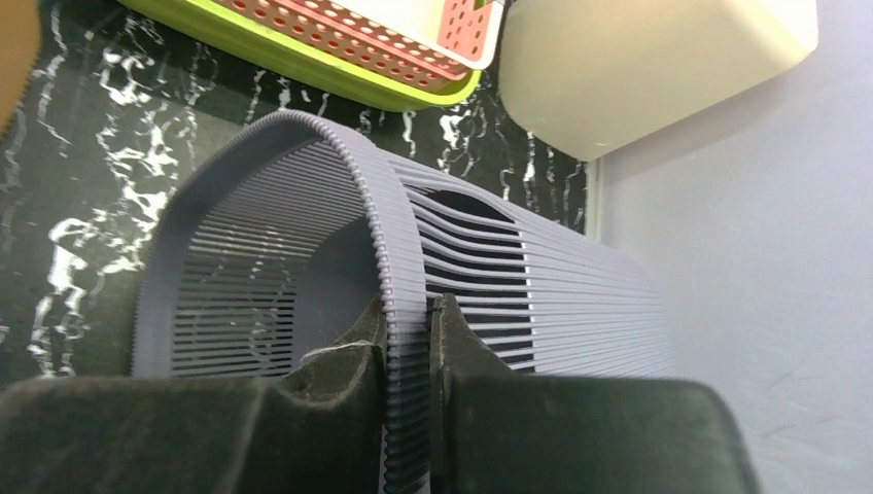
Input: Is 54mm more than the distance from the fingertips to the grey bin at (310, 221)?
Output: no
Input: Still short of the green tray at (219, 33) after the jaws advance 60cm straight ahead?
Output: no
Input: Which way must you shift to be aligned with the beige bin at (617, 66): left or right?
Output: right
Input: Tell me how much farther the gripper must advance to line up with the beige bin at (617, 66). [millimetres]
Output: 355mm
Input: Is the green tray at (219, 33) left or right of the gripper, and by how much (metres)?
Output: 0.154m left
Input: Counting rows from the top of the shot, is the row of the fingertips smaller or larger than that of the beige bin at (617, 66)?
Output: larger
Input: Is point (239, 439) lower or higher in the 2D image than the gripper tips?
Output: lower
